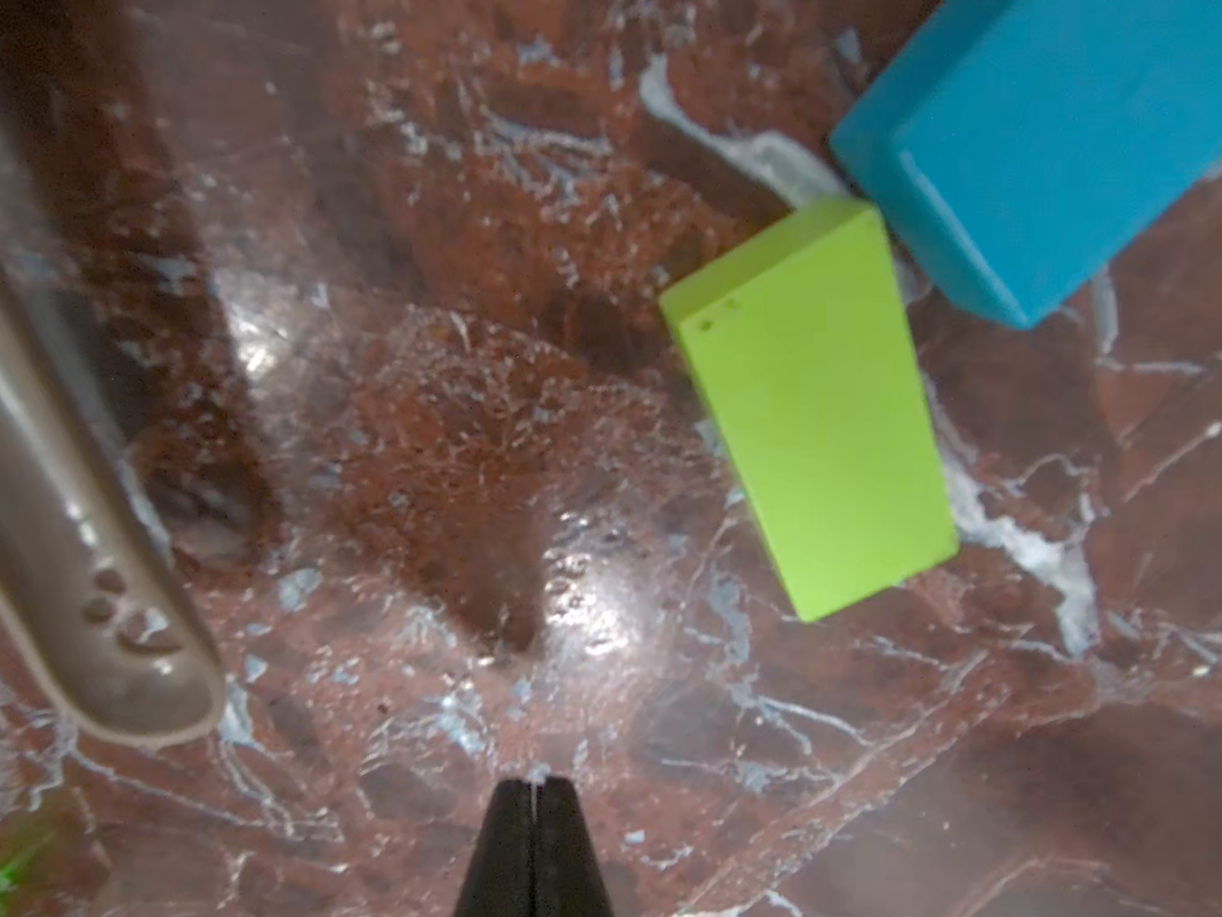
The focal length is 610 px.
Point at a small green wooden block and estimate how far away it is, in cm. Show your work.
Pixel: (788, 317)
Opposite edges: (728, 450), (916, 367)
Size in the image = √((916 - 728)² + (450 - 367)²) = 206 px
Real size ≈ 2.4 cm
Distance = focal length × real size / size in the image = 610 × 2.4 / 206 = 7.1 cm
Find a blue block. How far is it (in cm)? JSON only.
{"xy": [1113, 50], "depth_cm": 5.8}
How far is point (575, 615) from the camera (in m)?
0.10
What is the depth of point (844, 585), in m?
0.09
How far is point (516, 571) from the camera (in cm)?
10.0
